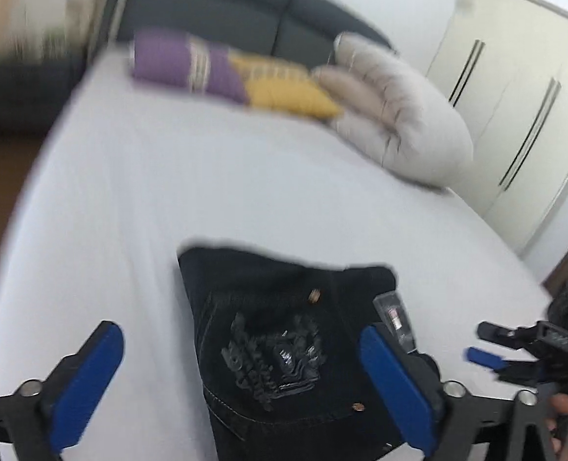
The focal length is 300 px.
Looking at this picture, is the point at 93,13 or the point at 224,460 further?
the point at 93,13

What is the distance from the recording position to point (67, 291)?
230 mm

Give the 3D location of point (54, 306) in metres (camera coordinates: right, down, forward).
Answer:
(-0.204, 0.068, 0.211)

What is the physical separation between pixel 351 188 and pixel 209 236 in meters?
0.444

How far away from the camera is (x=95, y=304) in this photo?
0.235 meters

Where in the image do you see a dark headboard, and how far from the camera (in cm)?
(232, 9), 145.6 cm

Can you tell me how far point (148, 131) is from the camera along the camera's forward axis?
568 millimetres

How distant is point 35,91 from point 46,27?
1.416 feet

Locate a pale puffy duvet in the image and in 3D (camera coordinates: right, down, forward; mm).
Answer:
(398, 121), at (450, -416, 1067)

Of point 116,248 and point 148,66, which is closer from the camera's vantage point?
point 116,248

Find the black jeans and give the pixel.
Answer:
[290,365]

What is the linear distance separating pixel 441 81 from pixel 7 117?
11.247 feet

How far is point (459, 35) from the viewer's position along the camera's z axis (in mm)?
2191

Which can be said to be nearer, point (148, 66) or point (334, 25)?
point (148, 66)

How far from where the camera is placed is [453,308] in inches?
19.18

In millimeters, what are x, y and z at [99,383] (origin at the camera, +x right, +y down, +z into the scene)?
(-59, 51, 78)

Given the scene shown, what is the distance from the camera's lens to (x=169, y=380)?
21.4cm

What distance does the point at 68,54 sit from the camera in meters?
1.083

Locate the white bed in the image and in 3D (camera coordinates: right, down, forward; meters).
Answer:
(153, 199), at (-0.179, -0.044, 0.395)

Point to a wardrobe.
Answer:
[535,92]

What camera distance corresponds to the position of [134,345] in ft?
0.735

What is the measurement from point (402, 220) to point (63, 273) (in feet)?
2.254
